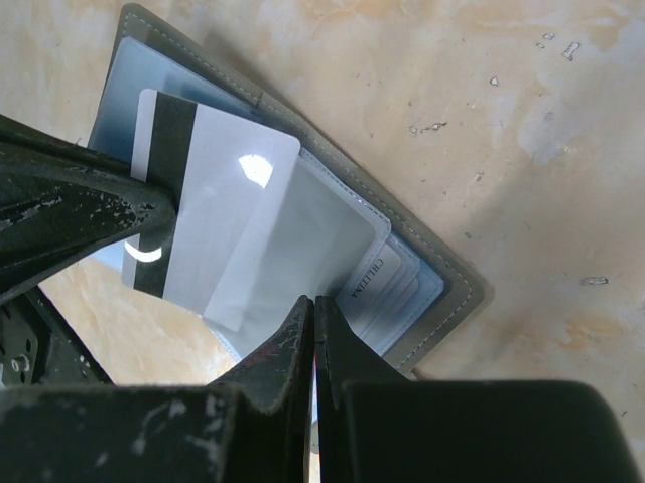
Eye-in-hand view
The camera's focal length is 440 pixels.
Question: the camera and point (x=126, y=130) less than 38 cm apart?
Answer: yes

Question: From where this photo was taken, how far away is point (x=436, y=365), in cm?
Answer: ~14 cm

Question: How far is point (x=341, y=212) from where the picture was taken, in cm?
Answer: ~14 cm

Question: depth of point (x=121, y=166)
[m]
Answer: ~0.15 m

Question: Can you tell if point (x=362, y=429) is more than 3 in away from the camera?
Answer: no

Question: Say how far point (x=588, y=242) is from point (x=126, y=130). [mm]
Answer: ~150 mm

